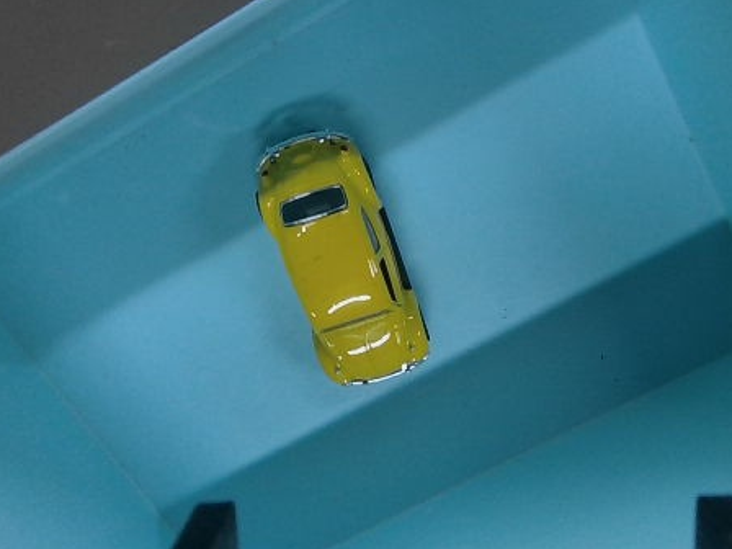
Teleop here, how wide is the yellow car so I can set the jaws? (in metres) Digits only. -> 0.042
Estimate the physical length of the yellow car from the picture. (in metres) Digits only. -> 0.102
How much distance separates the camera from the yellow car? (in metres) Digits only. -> 0.277
